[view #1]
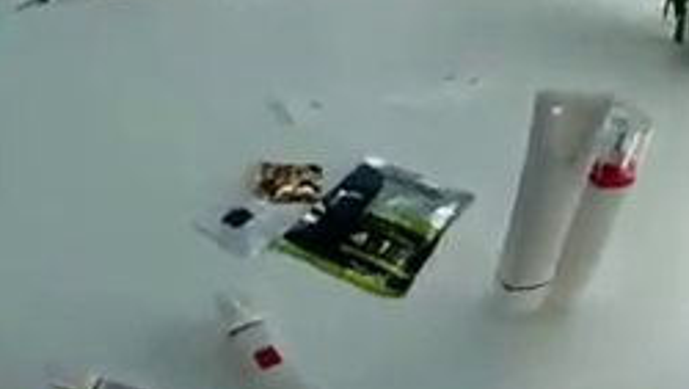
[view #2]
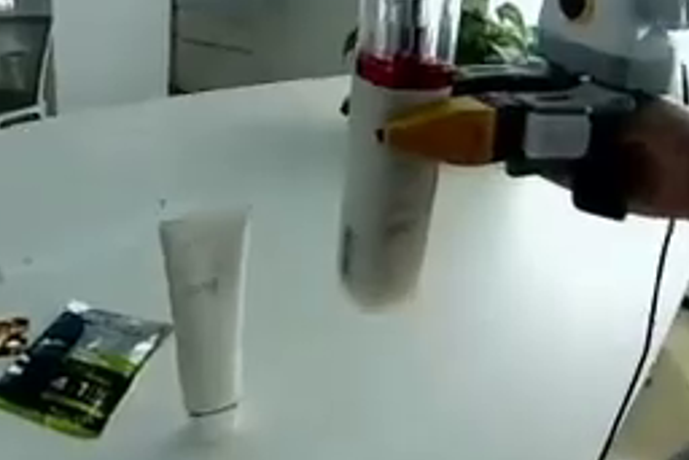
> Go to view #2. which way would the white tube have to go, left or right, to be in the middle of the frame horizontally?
right
